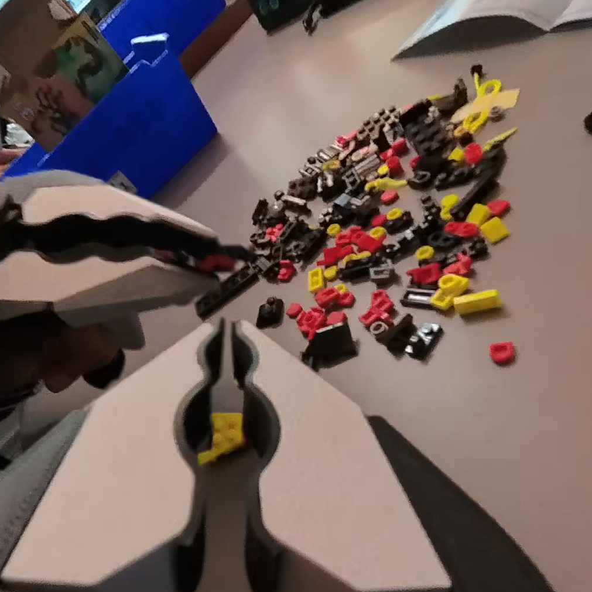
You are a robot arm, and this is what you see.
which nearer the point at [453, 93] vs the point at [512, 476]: the point at [512, 476]
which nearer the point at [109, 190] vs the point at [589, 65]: the point at [109, 190]
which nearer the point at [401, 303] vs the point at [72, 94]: the point at [401, 303]
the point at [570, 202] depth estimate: 226 millimeters
